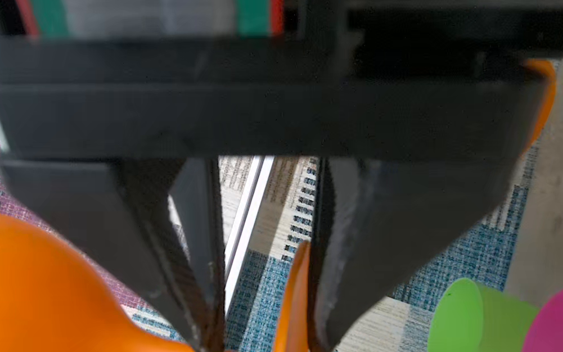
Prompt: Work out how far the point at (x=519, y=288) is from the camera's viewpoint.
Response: About 50.3 cm

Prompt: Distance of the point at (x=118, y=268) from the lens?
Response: About 6.8 cm

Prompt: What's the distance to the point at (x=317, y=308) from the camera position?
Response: About 7.9 cm

